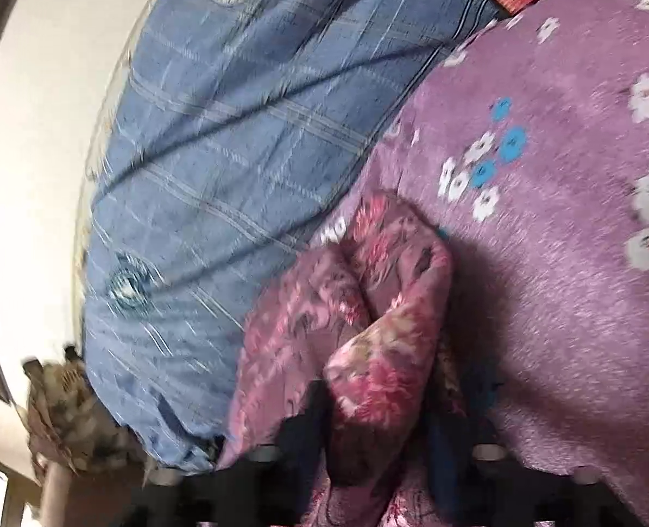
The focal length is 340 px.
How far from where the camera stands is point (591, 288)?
3.86 inches

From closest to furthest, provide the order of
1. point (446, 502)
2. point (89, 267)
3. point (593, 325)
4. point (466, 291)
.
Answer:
point (446, 502) → point (593, 325) → point (466, 291) → point (89, 267)

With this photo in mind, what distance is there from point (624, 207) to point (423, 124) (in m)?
0.21

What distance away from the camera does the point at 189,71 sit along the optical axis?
0.37 metres

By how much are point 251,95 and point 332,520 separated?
410 millimetres

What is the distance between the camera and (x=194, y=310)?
0.52 meters

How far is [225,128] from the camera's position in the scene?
39.4 cm

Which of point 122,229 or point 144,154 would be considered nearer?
point 144,154

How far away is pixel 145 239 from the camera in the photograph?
49.7 centimetres

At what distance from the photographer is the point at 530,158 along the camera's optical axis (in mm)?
150

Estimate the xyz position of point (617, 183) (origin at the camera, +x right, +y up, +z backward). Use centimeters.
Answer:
(11.9, 3.9, -9.8)

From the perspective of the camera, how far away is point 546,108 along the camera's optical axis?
0.15 m

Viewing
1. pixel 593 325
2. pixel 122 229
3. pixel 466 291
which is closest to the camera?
pixel 593 325

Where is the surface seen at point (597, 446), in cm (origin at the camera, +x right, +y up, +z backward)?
(9.1, -6.1, -7.2)

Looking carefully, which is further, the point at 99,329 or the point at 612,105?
the point at 99,329

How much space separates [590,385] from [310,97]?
375mm

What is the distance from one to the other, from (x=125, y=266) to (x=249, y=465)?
0.57m

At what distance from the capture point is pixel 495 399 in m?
0.12

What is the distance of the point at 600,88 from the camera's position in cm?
11.2

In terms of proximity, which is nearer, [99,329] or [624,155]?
[624,155]

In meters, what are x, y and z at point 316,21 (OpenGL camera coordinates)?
(-0.020, 0.282, -0.316)

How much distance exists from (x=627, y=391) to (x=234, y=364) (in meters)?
0.55

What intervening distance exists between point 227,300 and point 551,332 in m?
0.45
